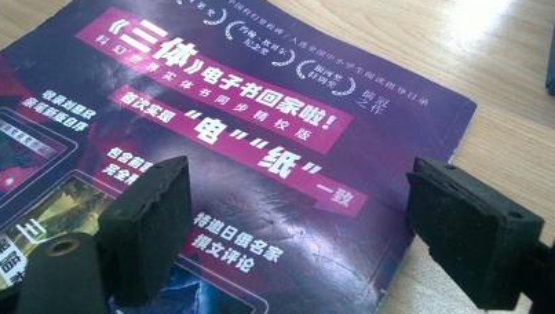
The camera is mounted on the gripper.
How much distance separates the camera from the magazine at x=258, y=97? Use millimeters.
130mm
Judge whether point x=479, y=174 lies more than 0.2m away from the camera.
nope
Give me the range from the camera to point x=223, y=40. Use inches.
5.8in
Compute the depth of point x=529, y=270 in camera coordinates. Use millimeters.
61mm
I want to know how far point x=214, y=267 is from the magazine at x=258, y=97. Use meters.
0.072m
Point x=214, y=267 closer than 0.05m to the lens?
nope
